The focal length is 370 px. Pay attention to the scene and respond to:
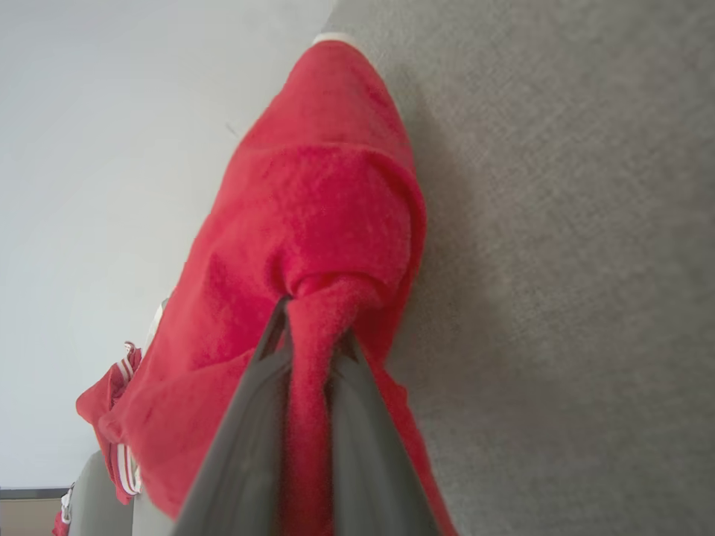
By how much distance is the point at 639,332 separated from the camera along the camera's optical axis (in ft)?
0.272

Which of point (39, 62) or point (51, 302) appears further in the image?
point (51, 302)

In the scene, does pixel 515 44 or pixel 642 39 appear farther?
pixel 515 44

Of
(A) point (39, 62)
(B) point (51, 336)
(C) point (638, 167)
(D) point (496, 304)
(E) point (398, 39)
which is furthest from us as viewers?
(B) point (51, 336)

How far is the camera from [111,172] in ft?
1.738

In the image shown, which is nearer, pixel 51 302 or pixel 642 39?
pixel 642 39

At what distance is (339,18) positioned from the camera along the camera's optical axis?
0.247m

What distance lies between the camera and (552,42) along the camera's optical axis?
0.113m

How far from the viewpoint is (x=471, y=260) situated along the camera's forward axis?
120 mm

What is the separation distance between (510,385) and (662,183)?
0.059 metres

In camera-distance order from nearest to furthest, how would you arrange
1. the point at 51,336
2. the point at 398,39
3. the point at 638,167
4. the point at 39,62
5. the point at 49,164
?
the point at 638,167, the point at 398,39, the point at 39,62, the point at 49,164, the point at 51,336

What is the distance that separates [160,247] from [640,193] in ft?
2.384

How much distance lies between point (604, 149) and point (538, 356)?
0.054 meters

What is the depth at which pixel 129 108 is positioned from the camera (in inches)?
18.17

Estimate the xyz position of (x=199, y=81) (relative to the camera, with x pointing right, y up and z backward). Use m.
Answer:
(-0.196, 0.231, -0.450)

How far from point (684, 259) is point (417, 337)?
7.5cm

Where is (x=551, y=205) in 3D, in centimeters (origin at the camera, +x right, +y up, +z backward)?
(5.1, 1.7, -10.4)

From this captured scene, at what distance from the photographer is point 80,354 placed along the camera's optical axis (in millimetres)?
971

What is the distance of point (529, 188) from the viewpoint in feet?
0.360

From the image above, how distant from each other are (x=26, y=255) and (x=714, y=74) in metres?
0.905

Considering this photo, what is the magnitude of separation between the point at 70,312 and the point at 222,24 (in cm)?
76.3

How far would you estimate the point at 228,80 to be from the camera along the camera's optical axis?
1.492 ft

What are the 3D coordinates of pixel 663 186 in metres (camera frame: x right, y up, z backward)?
(0.066, 0.017, -0.085)
